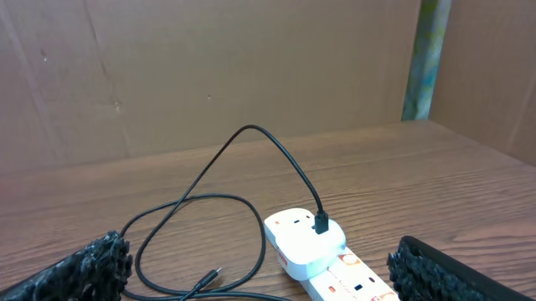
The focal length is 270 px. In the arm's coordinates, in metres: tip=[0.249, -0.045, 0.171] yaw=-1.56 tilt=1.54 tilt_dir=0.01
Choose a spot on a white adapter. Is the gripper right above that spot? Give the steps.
White adapter: pixel (307, 249)
Going straight down, the gripper lands: below the picture
Gap right in the picture ≈ 0.031 m
Gap up in the picture ≈ 0.124 m
Picture right, in the arm's axes = (cos(yaw), sin(yaw)) = (cos(-1.56), sin(-1.56)) = (0.011, -1.000)
Picture up, in the arm's axes = (-sin(yaw), cos(yaw)) = (1.000, 0.011)
Move = gap right × picture right + gap up × picture up = 0.031 × (0.011, -1.000) + 0.124 × (1.000, 0.011) = (0.124, -0.030) m
New position = tip + move = (0.249, -0.045) + (0.124, -0.030) = (0.373, -0.075) m
Length of the move = √(0.124² + (-0.030)²) = 0.128 m
Lined up (within 0.02 m)? 0.128 ≥ 0.02, so no
